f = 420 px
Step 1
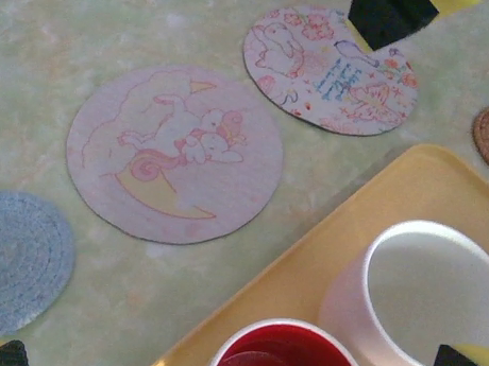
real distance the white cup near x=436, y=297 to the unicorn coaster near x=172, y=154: 21.9 cm
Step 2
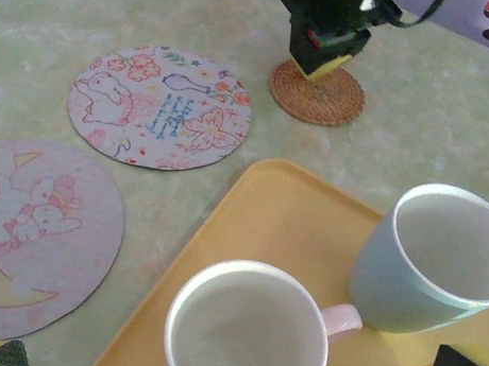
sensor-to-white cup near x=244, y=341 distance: 28.9 cm
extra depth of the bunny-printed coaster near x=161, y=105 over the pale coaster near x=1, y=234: 10.9 cm
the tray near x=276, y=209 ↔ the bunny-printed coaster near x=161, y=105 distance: 16.0 cm
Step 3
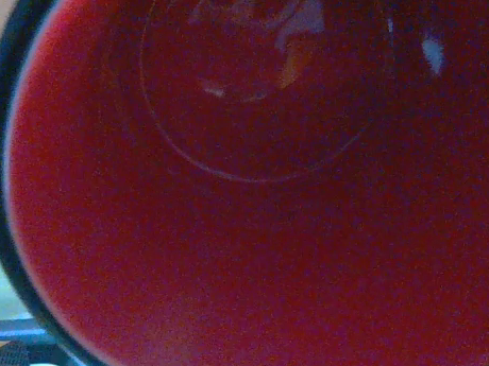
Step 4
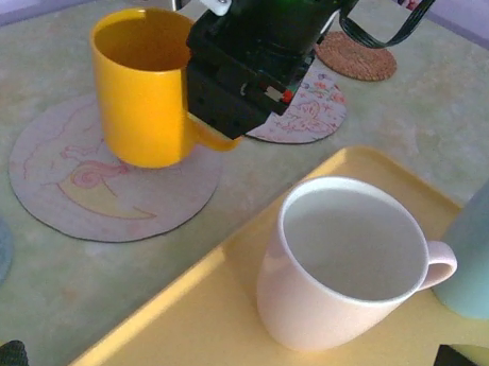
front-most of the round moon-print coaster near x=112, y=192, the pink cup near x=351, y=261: The pink cup
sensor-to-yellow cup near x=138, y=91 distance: 26.9 cm
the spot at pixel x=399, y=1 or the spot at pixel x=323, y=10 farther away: The spot at pixel x=399, y=1
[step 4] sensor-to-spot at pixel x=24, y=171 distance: 33.4 cm
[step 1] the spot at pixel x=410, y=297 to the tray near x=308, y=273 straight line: 7.2 cm
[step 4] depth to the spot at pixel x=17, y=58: 43.1 cm
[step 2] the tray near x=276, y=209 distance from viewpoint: 37.1 cm
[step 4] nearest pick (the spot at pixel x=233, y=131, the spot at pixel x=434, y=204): The spot at pixel x=233, y=131
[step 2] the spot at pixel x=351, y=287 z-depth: 32.1 cm
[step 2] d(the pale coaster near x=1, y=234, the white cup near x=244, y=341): 20.6 cm
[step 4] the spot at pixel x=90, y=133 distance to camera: 37.6 cm
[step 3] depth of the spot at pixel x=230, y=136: 12.9 cm
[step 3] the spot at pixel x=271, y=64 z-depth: 12.4 cm
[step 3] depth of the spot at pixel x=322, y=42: 12.3 cm
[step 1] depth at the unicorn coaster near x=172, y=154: 34.6 cm
